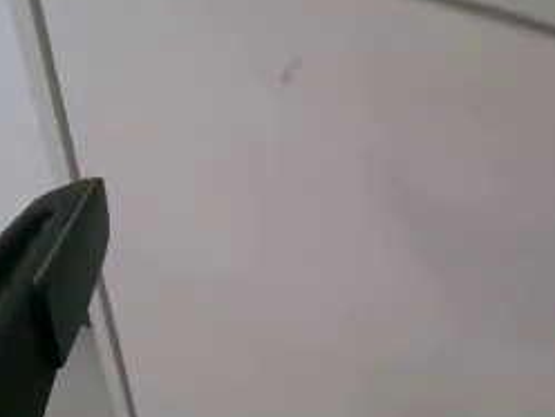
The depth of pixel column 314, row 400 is 357 mm.
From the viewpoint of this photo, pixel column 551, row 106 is 207 mm away.
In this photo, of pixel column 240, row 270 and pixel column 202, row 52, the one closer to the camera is pixel column 202, row 52.
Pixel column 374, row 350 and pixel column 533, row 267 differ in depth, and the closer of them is pixel column 533, row 267.
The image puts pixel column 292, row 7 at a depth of 224 mm.
